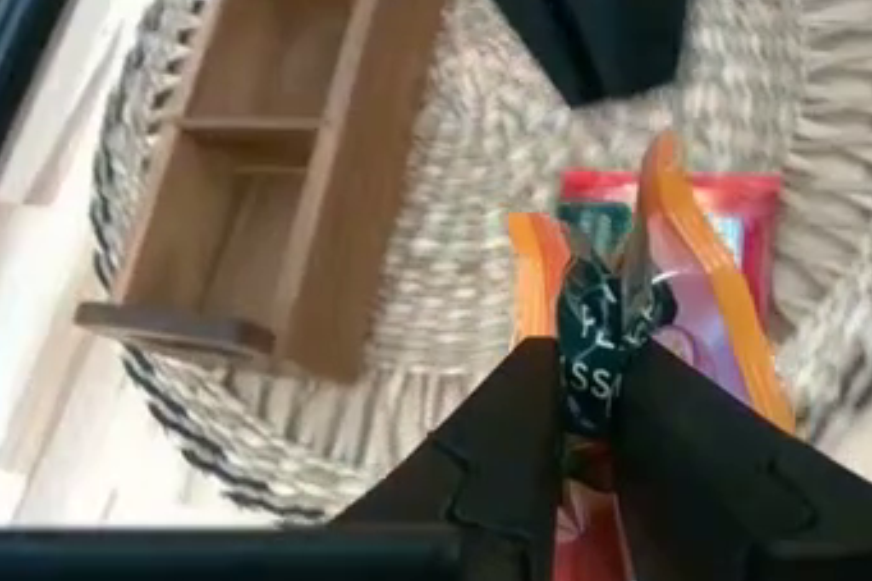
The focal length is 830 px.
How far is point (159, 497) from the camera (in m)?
0.320
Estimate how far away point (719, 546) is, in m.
0.064
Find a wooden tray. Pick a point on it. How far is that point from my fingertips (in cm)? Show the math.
Where the fingertips would meet: pixel (591, 375), depth ≈ 11.0 cm
Wooden tray: pixel (272, 193), depth ≈ 33.8 cm
Forward = object depth - fingertip depth = 33.8 - 11.0 = 22.8 cm
Right of the fingertips ≈ -10.9 cm
Down from the fingertips ≈ -3.4 cm
Straight-line distance = √(forward² + right² + down²) = √(22.8² + (-10.9)² + (-3.4)²) = 25.5 cm
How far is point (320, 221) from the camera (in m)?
0.279
